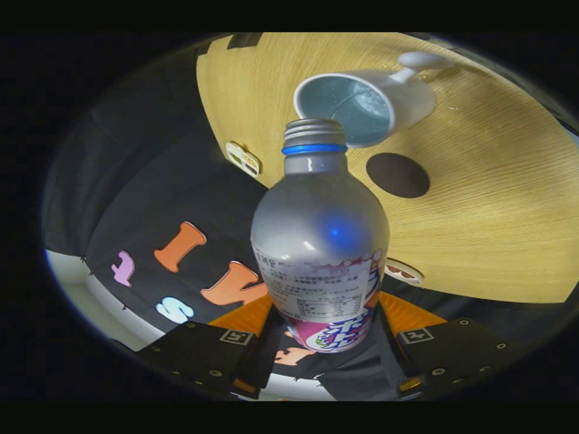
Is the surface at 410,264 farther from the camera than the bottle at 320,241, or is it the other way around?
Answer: the surface at 410,264
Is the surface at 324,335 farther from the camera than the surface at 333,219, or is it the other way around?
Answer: the surface at 324,335
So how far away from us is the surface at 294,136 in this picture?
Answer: 8.1 cm
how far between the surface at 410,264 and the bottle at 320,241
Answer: 45.2 cm
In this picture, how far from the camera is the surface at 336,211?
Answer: 7.2 cm
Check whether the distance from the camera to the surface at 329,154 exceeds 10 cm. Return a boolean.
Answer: false
